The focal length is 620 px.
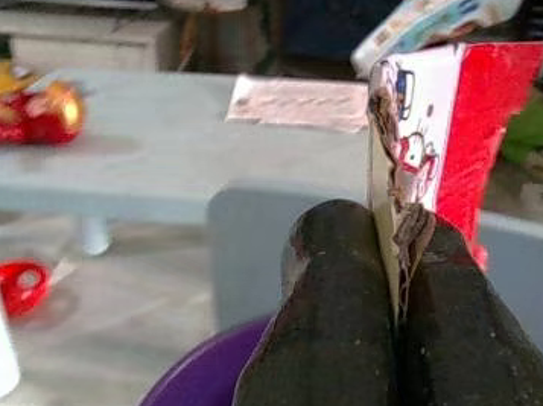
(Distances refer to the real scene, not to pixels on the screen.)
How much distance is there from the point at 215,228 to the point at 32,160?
0.512 metres

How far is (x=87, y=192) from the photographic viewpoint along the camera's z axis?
93.5 centimetres

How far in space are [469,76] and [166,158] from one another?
91.4 cm

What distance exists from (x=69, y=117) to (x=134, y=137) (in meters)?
0.112

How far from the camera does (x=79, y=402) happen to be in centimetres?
117.7

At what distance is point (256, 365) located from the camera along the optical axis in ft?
0.212

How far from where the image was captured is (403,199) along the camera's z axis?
8.1 cm

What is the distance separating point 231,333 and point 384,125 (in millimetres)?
405

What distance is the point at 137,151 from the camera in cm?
103.5

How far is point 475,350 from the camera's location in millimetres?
62

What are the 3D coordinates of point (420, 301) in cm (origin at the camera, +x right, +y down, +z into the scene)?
(1.7, 1.1, 6.8)

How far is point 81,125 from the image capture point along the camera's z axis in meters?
1.044

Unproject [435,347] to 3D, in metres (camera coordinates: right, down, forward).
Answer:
(0.017, 0.015, 0.062)

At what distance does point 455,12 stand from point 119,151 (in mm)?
858

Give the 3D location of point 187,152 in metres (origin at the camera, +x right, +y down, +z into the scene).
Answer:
(-0.136, -0.083, 1.030)

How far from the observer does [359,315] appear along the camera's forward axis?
0.067 metres

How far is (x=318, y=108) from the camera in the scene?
119.2 cm
